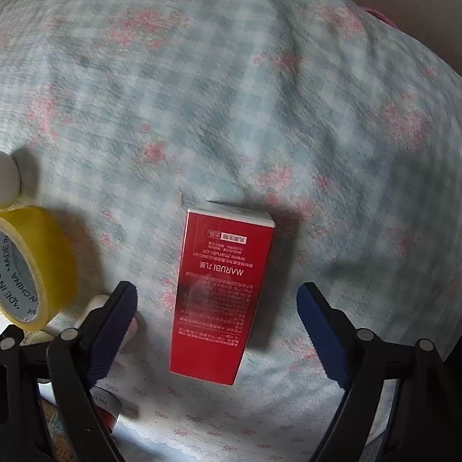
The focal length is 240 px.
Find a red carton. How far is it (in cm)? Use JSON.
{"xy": [226, 245], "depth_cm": 10.6}
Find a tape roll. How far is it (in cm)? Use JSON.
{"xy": [25, 259], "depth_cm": 11.8}
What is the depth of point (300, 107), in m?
0.12
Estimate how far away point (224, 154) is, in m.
0.13
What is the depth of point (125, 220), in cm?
14.6
